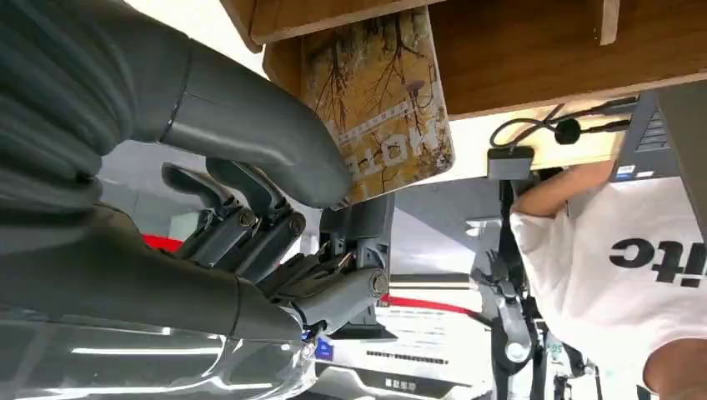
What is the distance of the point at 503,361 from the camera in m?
1.717

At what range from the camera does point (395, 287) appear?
28.063 ft

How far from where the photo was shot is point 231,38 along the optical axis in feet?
0.949
